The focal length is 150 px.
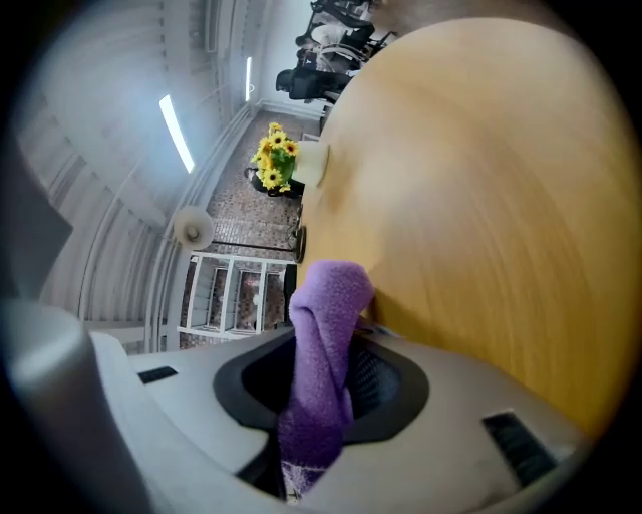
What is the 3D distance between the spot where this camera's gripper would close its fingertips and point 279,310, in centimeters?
246.7

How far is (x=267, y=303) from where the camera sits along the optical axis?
229.7 centimetres

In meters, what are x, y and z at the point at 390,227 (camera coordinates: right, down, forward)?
(0.058, -0.023, 0.122)

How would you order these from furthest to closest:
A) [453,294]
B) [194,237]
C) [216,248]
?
[216,248] → [194,237] → [453,294]

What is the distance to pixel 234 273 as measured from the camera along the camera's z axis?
1.88 m

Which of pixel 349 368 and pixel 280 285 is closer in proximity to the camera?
pixel 349 368

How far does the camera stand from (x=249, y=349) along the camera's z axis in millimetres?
60

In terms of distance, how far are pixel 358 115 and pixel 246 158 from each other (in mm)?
3953

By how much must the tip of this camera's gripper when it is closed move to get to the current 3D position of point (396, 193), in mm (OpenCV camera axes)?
(70, -105, 10)

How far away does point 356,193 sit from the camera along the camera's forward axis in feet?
0.61

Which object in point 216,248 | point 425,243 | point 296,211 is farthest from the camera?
point 296,211

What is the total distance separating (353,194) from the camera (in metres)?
0.20

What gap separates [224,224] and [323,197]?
2822mm

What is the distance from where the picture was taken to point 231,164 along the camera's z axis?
2.85 meters

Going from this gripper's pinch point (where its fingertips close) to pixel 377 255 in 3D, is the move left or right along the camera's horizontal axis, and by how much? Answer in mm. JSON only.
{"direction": "right", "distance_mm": 58}

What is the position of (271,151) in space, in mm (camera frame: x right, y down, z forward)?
(-114, -231, 290)

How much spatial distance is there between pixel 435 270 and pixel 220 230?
3060mm

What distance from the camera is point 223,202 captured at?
8.436 feet

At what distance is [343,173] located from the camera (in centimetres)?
23.7

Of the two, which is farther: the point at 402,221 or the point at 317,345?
the point at 402,221

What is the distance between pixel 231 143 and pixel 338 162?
4386mm

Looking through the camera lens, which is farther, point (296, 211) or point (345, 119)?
point (296, 211)

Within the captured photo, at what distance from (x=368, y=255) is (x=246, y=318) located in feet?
8.32

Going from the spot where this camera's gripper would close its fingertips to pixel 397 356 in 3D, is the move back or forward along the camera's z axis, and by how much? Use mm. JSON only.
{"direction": "back", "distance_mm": 49}

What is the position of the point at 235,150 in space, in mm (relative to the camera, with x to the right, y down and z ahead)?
(-2156, -2576, 2995)

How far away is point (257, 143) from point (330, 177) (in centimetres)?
434.6

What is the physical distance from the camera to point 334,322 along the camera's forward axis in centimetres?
8.0
